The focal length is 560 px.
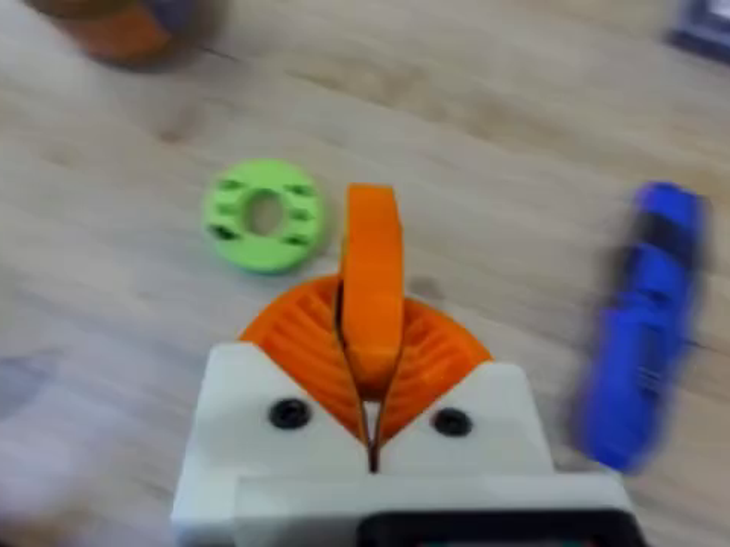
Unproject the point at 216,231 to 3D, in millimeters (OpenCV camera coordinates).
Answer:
(-111, -31, 416)

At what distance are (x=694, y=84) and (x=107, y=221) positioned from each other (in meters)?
0.486

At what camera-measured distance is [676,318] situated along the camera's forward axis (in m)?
0.373

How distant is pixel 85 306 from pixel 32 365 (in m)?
0.058

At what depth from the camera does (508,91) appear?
17.88 inches

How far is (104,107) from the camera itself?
1.494 ft

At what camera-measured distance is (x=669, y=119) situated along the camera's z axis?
17.59 inches

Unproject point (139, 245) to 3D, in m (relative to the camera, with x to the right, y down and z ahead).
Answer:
(-0.177, -0.022, 0.434)

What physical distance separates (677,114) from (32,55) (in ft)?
1.755

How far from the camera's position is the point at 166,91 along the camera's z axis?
0.458 metres

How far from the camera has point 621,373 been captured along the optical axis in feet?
1.204

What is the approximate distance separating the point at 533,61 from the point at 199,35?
11.01 inches

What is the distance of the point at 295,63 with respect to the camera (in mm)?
461

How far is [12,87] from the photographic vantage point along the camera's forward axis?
1.508 ft

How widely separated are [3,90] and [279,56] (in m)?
0.231

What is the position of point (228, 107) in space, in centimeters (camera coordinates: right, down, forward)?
(-11.2, -13.7, 45.5)

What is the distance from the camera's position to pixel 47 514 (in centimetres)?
39.8

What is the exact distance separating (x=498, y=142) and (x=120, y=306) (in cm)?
32.2

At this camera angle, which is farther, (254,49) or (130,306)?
(254,49)
